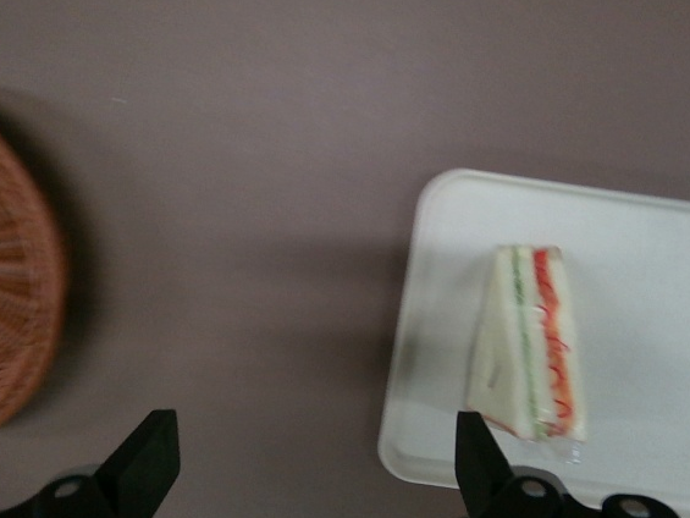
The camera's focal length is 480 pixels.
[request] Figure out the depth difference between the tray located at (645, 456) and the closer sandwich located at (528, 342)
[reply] It's 0.078 meters deeper.
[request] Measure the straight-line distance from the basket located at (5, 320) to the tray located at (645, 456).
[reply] I get 0.552 meters.
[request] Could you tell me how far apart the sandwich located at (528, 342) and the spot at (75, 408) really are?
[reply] approx 0.383 meters
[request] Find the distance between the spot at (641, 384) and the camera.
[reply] It's 0.385 meters away.
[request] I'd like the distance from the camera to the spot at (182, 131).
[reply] That's 0.371 meters.
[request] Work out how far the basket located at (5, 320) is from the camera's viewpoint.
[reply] It's roughly 0.394 meters from the lens.
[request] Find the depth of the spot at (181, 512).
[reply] The depth is 0.433 meters.
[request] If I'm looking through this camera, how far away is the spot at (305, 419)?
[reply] 0.410 meters.
